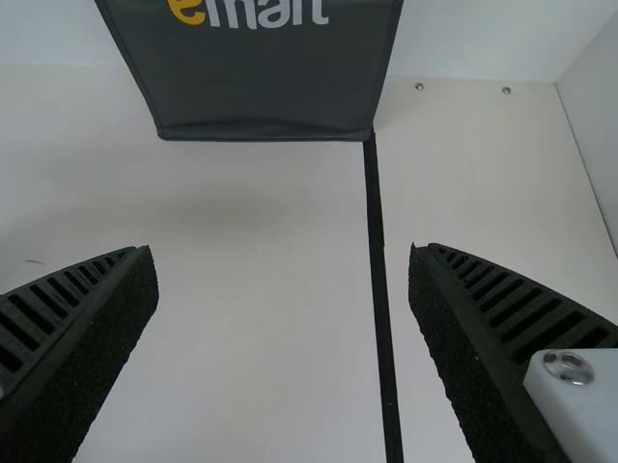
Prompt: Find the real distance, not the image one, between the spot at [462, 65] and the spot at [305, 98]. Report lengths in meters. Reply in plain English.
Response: Around 0.285 m.

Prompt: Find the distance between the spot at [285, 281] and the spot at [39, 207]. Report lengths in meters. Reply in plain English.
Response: That's roughly 0.326 m.

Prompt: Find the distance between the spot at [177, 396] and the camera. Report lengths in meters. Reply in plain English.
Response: The spot at [177, 396] sits about 0.390 m away.

